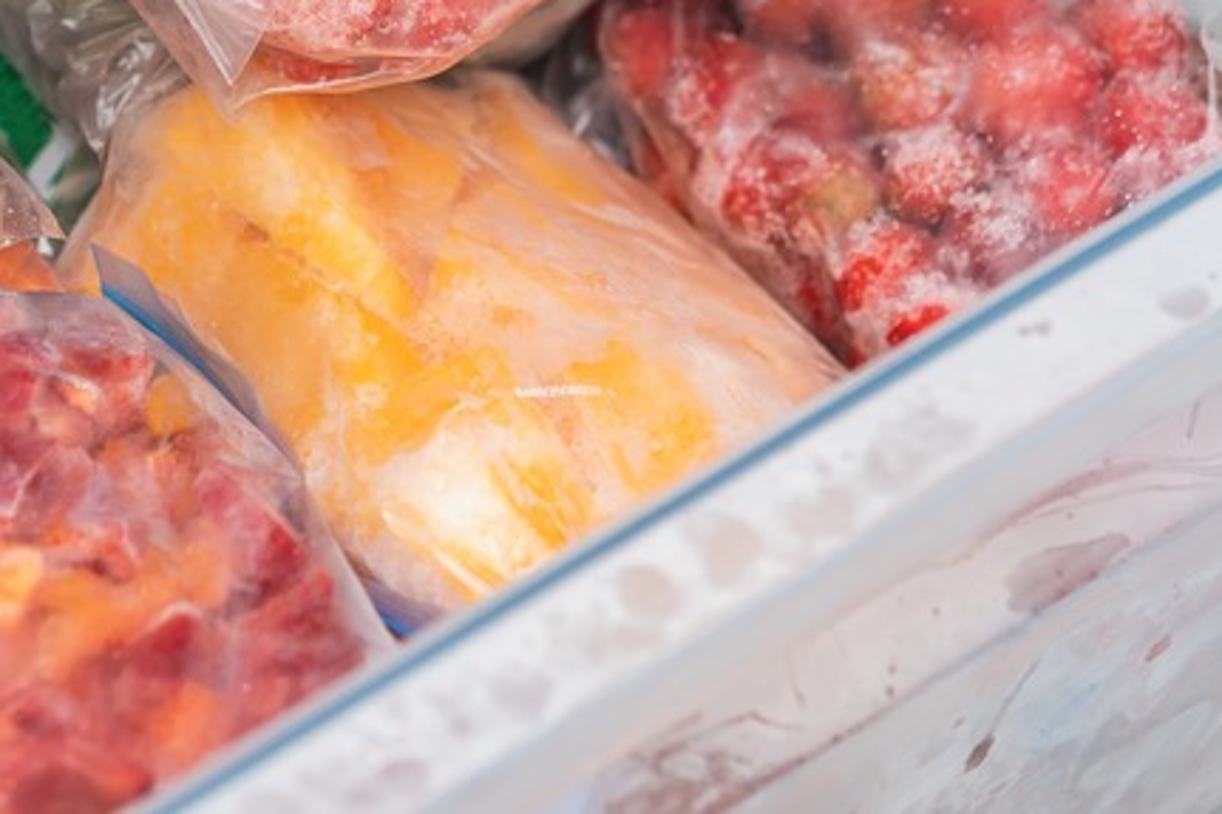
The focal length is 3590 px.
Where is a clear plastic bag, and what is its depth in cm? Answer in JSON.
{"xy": [449, 319], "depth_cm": 61.4}
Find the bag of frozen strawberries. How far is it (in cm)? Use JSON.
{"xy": [928, 80], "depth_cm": 64.7}
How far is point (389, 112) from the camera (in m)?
0.649
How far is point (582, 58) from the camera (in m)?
0.701
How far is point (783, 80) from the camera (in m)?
0.664
